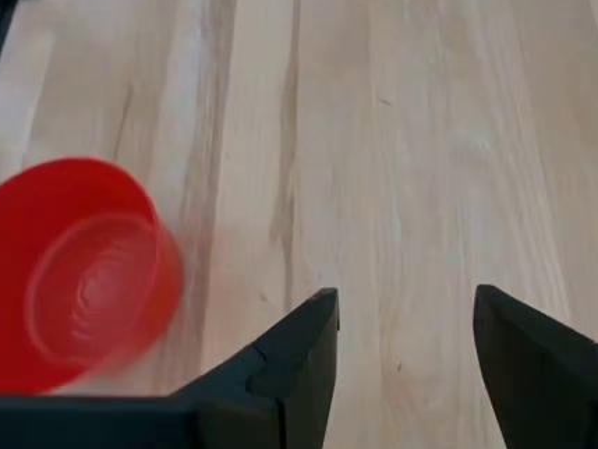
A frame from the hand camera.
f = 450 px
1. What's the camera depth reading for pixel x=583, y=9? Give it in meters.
It's roughly 0.263 metres from the lens.
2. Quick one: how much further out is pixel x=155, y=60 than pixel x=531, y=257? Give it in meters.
The gap is 0.117 metres.
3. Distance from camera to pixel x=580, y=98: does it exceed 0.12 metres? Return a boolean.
true
